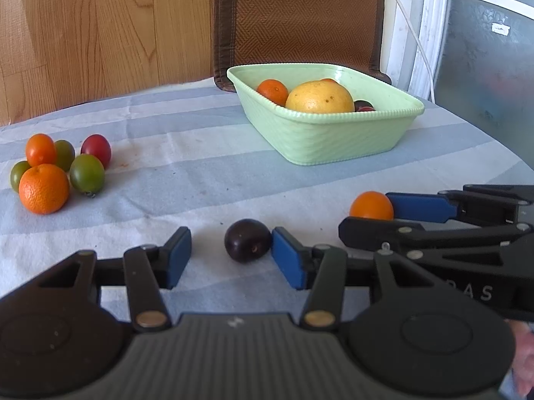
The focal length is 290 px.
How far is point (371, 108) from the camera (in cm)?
27.9
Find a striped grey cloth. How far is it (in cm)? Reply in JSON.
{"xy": [190, 162], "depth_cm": 24.2}
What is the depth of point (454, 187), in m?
0.214
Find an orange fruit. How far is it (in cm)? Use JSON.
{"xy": [44, 185], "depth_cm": 16.9}
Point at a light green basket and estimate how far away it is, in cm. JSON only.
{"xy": [305, 138], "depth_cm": 21.3}
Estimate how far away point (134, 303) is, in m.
0.066
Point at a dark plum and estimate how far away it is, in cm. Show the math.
Location: (248, 238)
Endpoints: (225, 247), (270, 232)
Apparent span = √((270 - 225)² + (247 - 232)²) = 47 px
Real span ≈ 2.6 cm
Distance from the camera = focal length × real span / apparent span = 290 × 2.6 / 47 = 16.0 cm
